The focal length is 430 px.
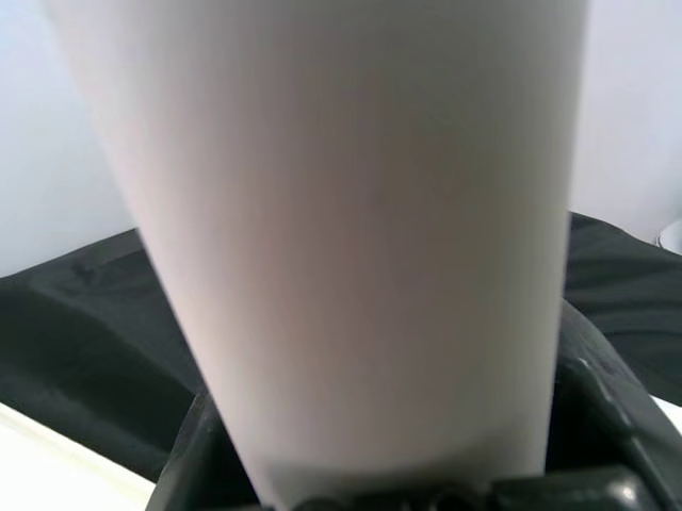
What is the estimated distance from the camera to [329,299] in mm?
52

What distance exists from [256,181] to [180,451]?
43 millimetres

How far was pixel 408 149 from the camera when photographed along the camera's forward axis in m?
0.05

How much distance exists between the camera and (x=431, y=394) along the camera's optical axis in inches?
2.29

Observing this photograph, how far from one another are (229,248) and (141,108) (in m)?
0.02

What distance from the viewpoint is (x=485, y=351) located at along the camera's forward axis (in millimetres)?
58

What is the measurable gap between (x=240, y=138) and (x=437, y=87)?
0.02 m

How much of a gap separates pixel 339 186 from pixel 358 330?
18 mm

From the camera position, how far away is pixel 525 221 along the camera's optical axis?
0.174 feet

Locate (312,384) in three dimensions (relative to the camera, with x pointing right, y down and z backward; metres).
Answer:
(-0.004, 0.018, -0.057)

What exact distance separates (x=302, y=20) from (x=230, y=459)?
6.0 cm

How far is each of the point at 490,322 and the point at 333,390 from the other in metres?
0.02

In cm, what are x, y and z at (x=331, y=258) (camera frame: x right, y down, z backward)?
(-0.1, 0.1, -5.0)

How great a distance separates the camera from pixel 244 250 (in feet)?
0.17

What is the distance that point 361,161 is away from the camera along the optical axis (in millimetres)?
46

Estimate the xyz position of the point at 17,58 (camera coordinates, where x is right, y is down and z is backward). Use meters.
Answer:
(-0.236, -0.140, -0.312)

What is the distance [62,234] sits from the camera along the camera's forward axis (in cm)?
36.0

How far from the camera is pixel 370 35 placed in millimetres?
42
